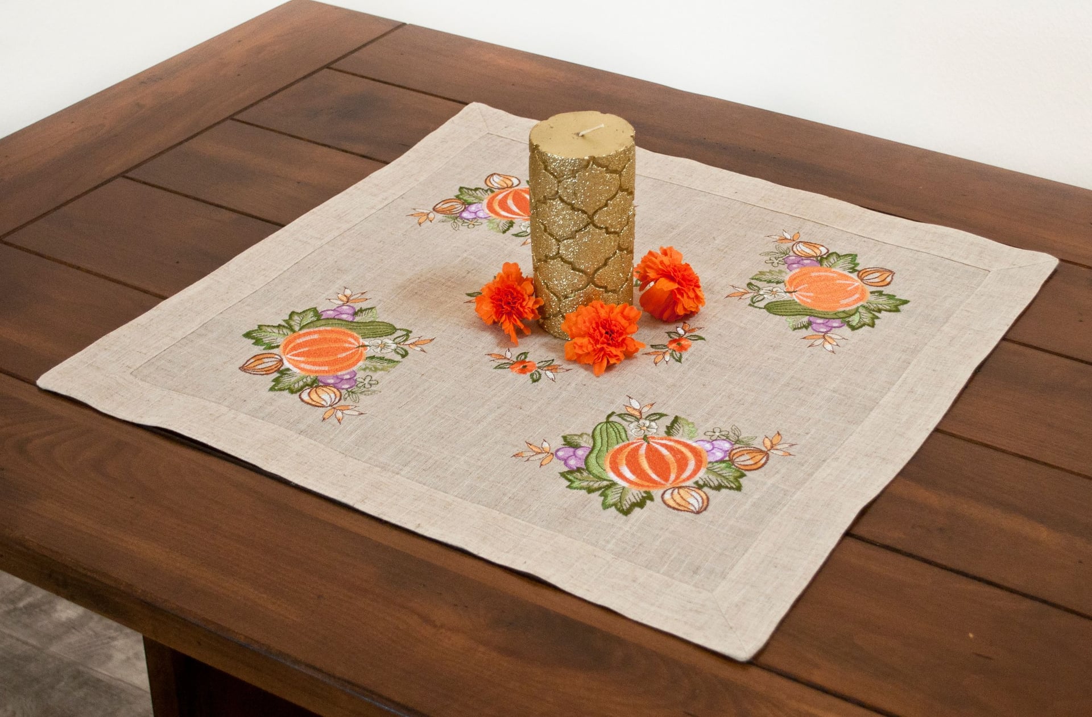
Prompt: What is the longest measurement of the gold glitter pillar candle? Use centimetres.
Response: It's about 19 cm long.

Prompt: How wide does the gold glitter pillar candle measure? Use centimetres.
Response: 8 cm

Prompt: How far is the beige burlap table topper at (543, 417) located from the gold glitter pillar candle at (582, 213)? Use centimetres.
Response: Looks like 17 cm.

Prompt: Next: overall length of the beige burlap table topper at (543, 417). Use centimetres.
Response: 78 cm, roughly.

